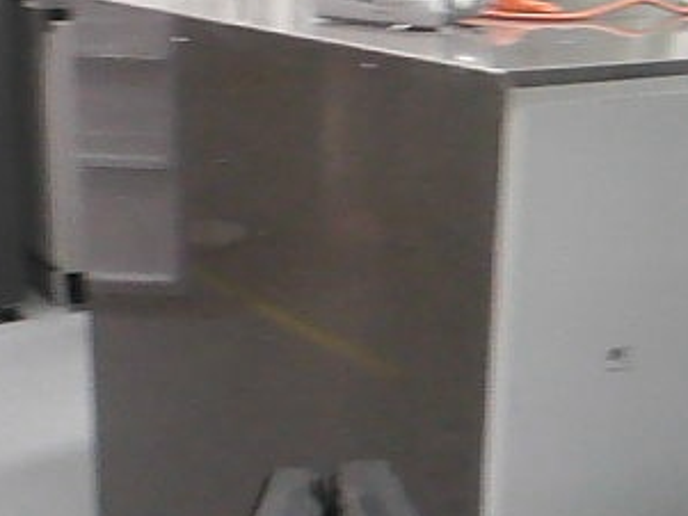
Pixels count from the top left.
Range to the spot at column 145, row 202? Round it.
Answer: 1.37 metres
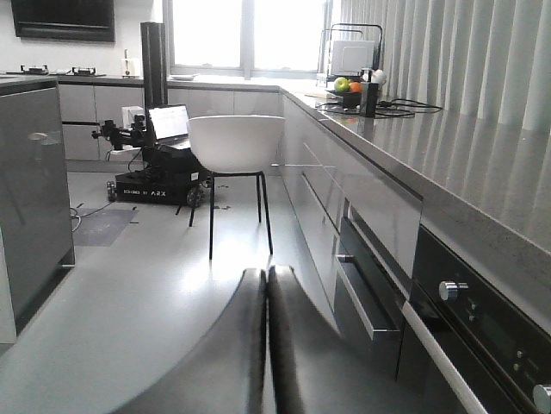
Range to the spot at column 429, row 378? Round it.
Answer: 0.81 metres
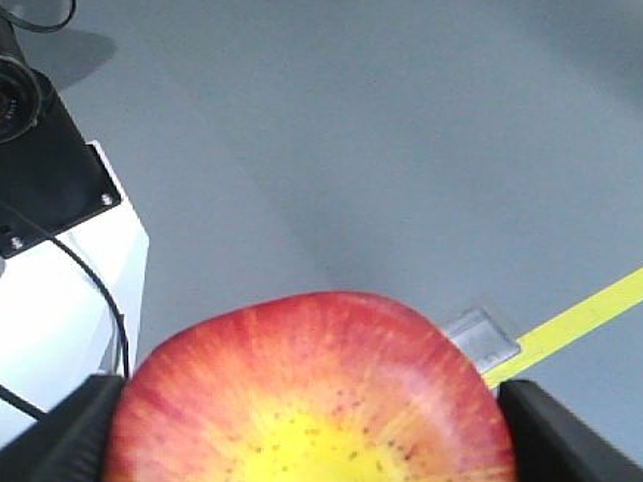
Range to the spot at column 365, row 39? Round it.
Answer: 1.94 metres
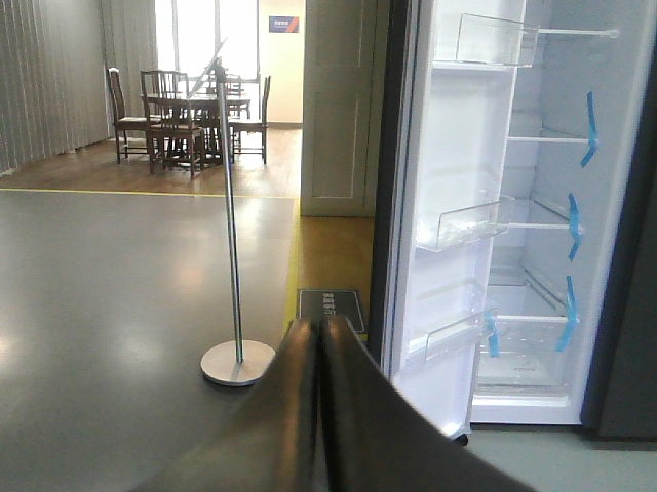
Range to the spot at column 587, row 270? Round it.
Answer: 1.47 metres
